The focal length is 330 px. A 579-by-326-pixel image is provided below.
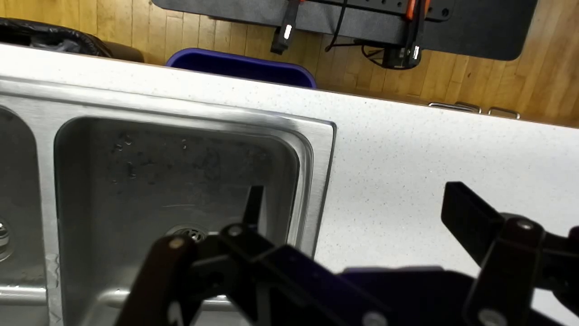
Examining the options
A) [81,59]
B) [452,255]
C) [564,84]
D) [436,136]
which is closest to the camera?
[81,59]

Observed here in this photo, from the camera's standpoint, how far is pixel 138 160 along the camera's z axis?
608mm

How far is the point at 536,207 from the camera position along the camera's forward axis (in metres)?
0.609

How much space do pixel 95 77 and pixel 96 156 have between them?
0.187 m

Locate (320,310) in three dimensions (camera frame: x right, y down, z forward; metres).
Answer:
(0.006, 0.033, 0.074)

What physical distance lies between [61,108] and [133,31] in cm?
99.2

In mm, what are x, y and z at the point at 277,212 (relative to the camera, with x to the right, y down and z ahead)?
(-27, 92, 621)

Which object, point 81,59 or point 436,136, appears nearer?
point 81,59

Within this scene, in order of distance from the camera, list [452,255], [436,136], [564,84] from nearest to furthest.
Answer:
[436,136], [452,255], [564,84]

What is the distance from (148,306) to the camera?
0.082m

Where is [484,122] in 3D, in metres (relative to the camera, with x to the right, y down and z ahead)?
(0.317, -0.067, 0.546)

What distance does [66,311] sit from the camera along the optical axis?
57.6 cm

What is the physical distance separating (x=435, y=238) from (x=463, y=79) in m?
1.147

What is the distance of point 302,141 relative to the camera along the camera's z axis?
51.3cm

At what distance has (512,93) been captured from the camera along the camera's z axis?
1.545 meters

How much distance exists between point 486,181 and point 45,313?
0.827 m

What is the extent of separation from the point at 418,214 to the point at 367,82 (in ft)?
3.178

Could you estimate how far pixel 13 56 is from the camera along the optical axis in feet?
1.436

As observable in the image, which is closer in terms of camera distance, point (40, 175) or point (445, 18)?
point (40, 175)

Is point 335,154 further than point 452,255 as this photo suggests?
No

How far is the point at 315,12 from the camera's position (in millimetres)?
524

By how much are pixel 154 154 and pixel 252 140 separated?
181 millimetres

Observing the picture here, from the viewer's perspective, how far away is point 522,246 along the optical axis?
0.099 m
